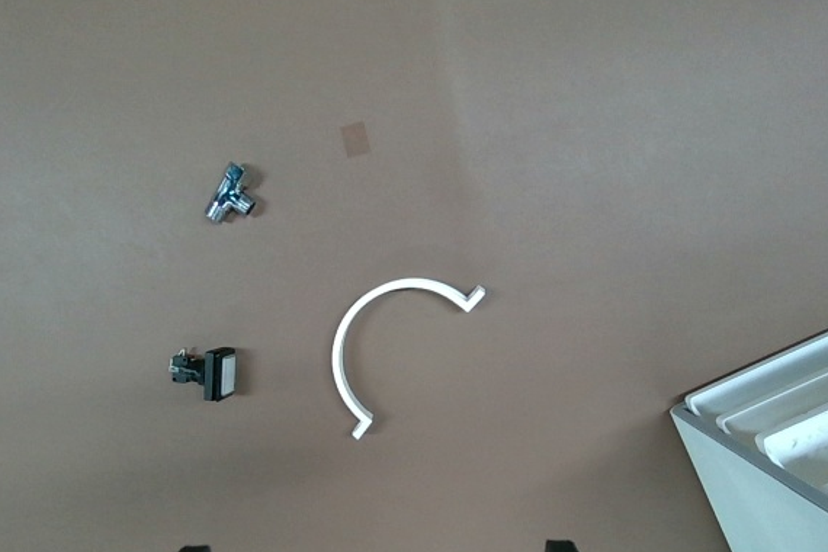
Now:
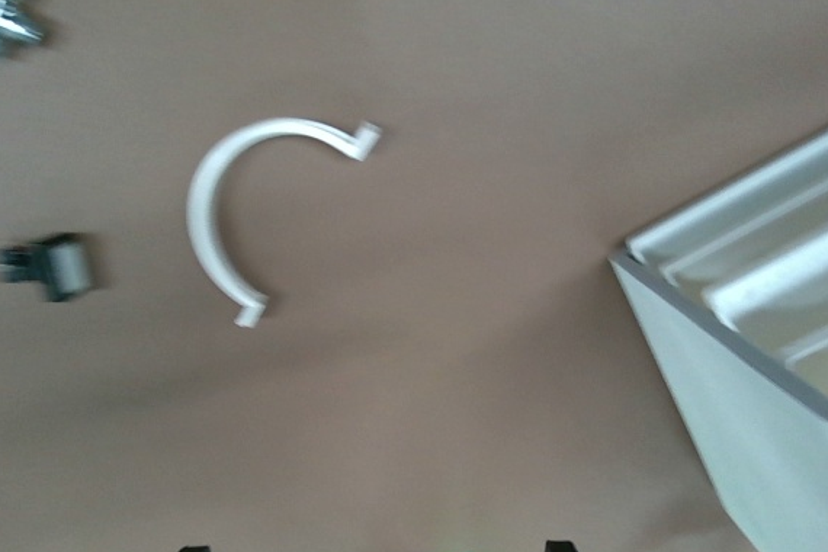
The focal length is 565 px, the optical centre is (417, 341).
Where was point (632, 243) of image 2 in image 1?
[690, 399]
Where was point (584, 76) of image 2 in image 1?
[650, 265]
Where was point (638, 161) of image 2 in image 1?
[693, 333]
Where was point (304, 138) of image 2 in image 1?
[427, 292]
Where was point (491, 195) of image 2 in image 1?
[571, 349]
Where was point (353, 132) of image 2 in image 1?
[466, 292]
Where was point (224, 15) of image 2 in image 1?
[384, 204]
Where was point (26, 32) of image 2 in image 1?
[243, 206]
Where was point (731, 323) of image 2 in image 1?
[779, 463]
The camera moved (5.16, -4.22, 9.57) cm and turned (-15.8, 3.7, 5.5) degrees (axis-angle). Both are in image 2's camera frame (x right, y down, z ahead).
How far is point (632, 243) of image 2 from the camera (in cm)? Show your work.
In image 1: (690, 399)
Lens distortion: small
With the camera's turn undone = (690, 399) rotated by (15.8, -3.7, -5.5) degrees = (647, 218)
Parallax in y = 218 - 243 = -25 px
Pixels from centre = 218 - 341 = -123 px
Depth = (focal length * move down - pixels from centre * move ahead) / parallax = (565 * (-4.22) - (-123) * 9.57) / (-25) = (-2384.3 - (-1177.11)) / (-25) = -1207.19 / (-25) = 48.3 cm
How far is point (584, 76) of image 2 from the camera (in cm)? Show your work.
In image 1: (650, 265)
Lens distortion: small
With the camera's turn undone = (650, 265) rotated by (15.8, -3.7, -5.5) degrees = (609, 78)
Parallax in x = 609 - 584 = 25 px
Pixels from centre = 609 - 417 = 192 px
Depth = (focal length * move right - pixels from centre * move ahead) / parallax = (565 * 5.16 - 192 * 9.57) / 25 = (2915.4 - 1837.44) / 25 = 1077.96 / 25 = 43.1 cm
